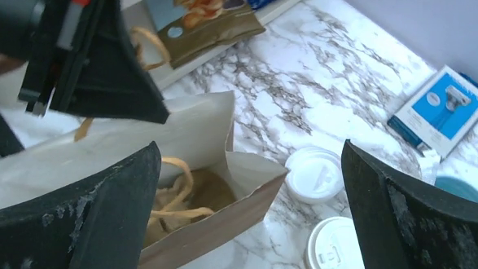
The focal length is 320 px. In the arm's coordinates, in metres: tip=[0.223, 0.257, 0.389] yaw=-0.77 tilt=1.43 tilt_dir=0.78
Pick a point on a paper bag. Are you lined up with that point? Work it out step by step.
Paper bag: at (194, 135)
Spot straight below the gripper: (234, 259)
Error right in the picture ≈ -0.048 m
Error up in the picture ≈ 0.082 m
Picture right, in the arm's axes = (cos(yaw), sin(yaw)) = (cos(-0.77), sin(-0.77)) = (0.718, -0.696)
Picture up, in the arm's axes = (-sin(yaw), cos(yaw)) = (0.696, 0.718)
Move = error right × picture right + error up × picture up = -0.048 × (0.718, -0.696) + 0.082 × (0.696, 0.718) = (0.023, 0.092) m
New position = tip + move = (0.223, 0.257) + (0.023, 0.092) = (0.246, 0.349) m
Distance to move = √(0.023² + 0.092²) = 0.095 m
Lined up (within 0.02 m)? 0.095 ≥ 0.02, so no
